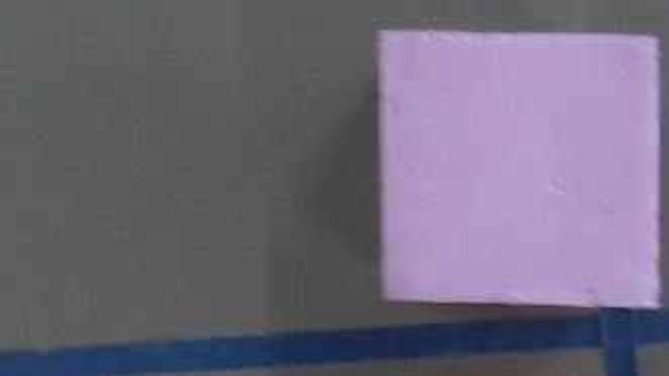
Question: Tell me the width of the pink block near (518, 138) in the real world.
Answer: The pink block near (518, 138): about 62 mm.

Question: I'd like the distance from the camera to the pink block near (518, 138).
Answer: The pink block near (518, 138) sits about 211 mm away.

